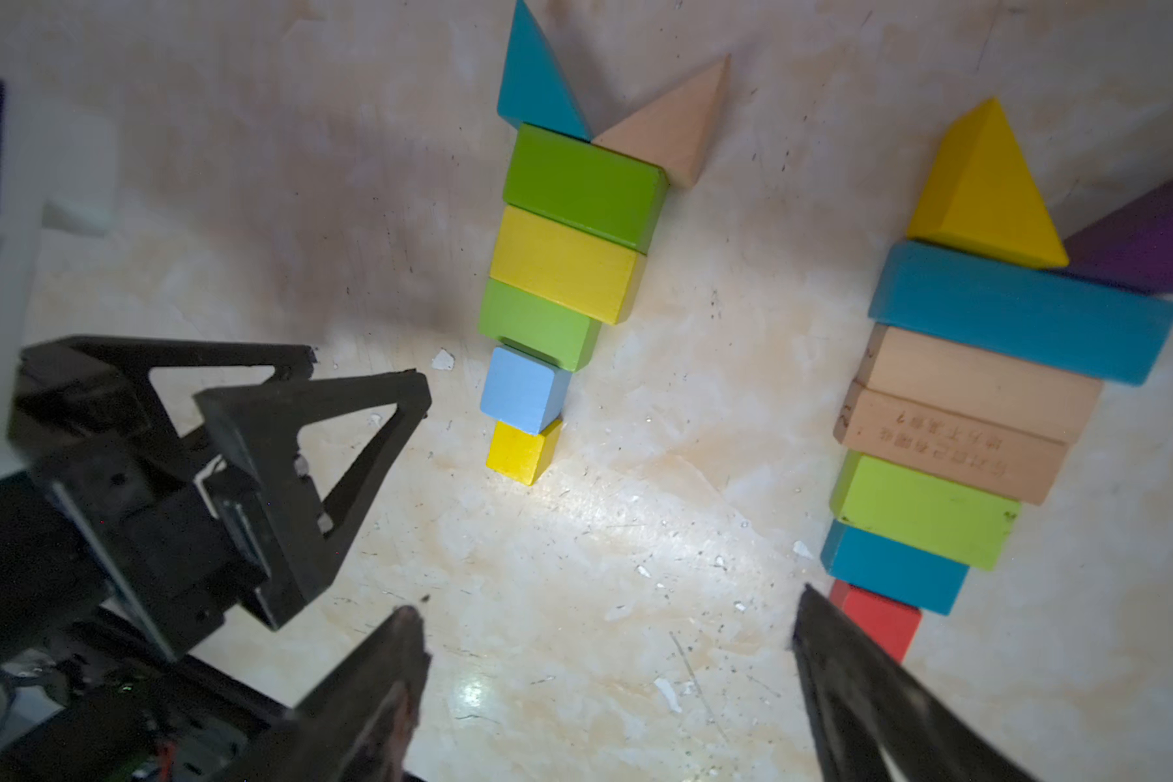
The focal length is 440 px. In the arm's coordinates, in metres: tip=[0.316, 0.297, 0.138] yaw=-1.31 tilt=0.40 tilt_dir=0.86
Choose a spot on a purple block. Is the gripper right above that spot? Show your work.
Purple block: at (1127, 248)
Spot straight below the gripper: (672, 452)
Offset right in the picture ≈ 0.149 m
Offset up in the picture ≈ 0.082 m
Picture right, in the arm's axes = (cos(yaw), sin(yaw)) = (cos(-1.31), sin(-1.31)) = (0.258, -0.966)
Picture up, in the arm's axes = (-sin(yaw), cos(yaw)) = (0.966, 0.258)
Move = offset right · picture right + offset up · picture up = 0.149 · (0.258, -0.966) + 0.082 · (0.966, 0.258) = (0.118, -0.123) m
Target = tip + move = (0.316, 0.297) + (0.118, -0.123) = (0.434, 0.174) m
Distance to move = √(0.118² + (-0.123)²) = 0.170 m
Lined up (within 0.02 m)? 0.170 ≥ 0.02, so no
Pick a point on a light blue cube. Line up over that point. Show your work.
Light blue cube: at (523, 392)
Spot straight below the gripper: (672, 452)
Offset right in the picture ≈ -0.064 m
Offset up in the picture ≈ 0.029 m
Picture right, in the arm's axes = (cos(yaw), sin(yaw)) = (cos(-1.31), sin(-1.31)) = (0.258, -0.966)
Picture up, in the arm's axes = (-sin(yaw), cos(yaw)) = (0.966, 0.258)
Move = offset right · picture right + offset up · picture up = -0.064 · (0.258, -0.966) + 0.029 · (0.966, 0.258) = (0.012, 0.069) m
Target = tip + move = (0.316, 0.297) + (0.012, 0.069) = (0.328, 0.366) m
Distance to move = √(0.012² + 0.069²) = 0.070 m
Already lined up (within 0.02 m)? 0.070 ≥ 0.02, so no
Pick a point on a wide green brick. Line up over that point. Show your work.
Wide green brick: at (575, 183)
Spot straight below the gripper: (672, 452)
Offset right in the picture ≈ -0.038 m
Offset up in the picture ≈ 0.110 m
Picture right, in the arm's axes = (cos(yaw), sin(yaw)) = (cos(-1.31), sin(-1.31)) = (0.258, -0.966)
Picture up, in the arm's axes = (-sin(yaw), cos(yaw)) = (0.966, 0.258)
Move = offset right · picture right + offset up · picture up = -0.038 · (0.258, -0.966) + 0.110 · (0.966, 0.258) = (0.096, 0.065) m
Target = tip + move = (0.316, 0.297) + (0.096, 0.065) = (0.412, 0.362) m
Distance to move = √(0.096² + 0.065²) = 0.116 m
Already lined up (within 0.02 m)? 0.116 ≥ 0.02, so no
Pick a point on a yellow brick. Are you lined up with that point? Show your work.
Yellow brick: at (562, 264)
Spot straight below the gripper: (672, 452)
Offset right in the picture ≈ -0.045 m
Offset up in the picture ≈ 0.081 m
Picture right, in the arm's axes = (cos(yaw), sin(yaw)) = (cos(-1.31), sin(-1.31)) = (0.258, -0.966)
Picture up, in the arm's axes = (-sin(yaw), cos(yaw)) = (0.966, 0.258)
Move = offset right · picture right + offset up · picture up = -0.045 · (0.258, -0.966) + 0.081 · (0.966, 0.258) = (0.067, 0.064) m
Target = tip + move = (0.316, 0.297) + (0.067, 0.064) = (0.383, 0.361) m
Distance to move = √(0.067² + 0.064²) = 0.093 m
Lined up (within 0.02 m)? 0.093 ≥ 0.02, so no
